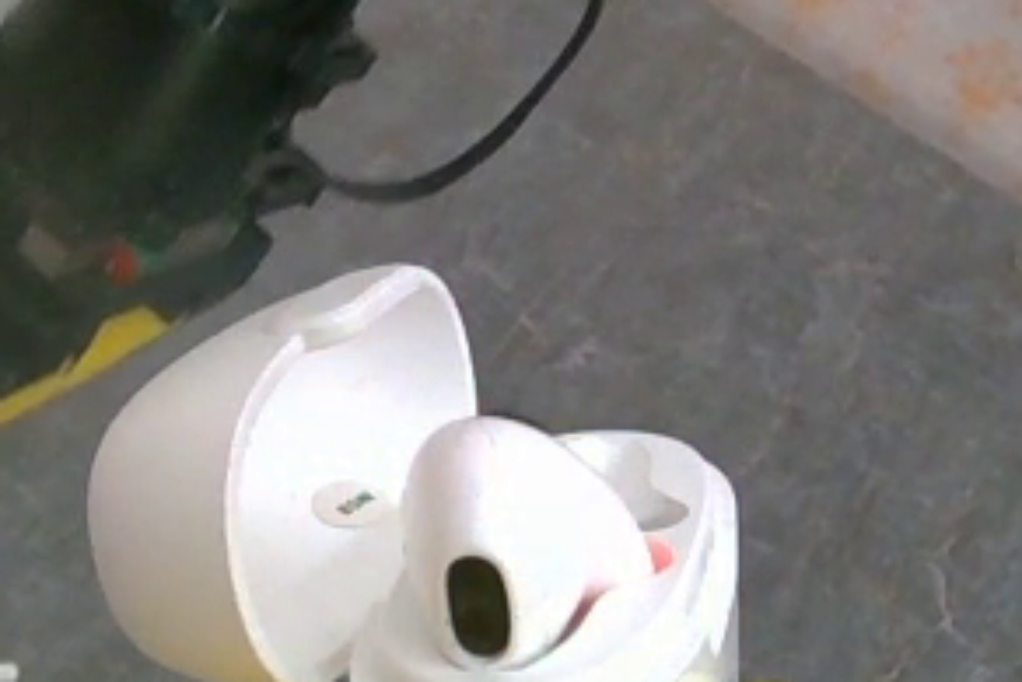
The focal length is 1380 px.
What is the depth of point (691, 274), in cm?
69.0
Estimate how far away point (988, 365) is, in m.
0.687
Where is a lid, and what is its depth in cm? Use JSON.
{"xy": [250, 473], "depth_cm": 8.1}
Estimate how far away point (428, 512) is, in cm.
7.8
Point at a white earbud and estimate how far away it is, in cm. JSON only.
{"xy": [519, 540], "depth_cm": 7.6}
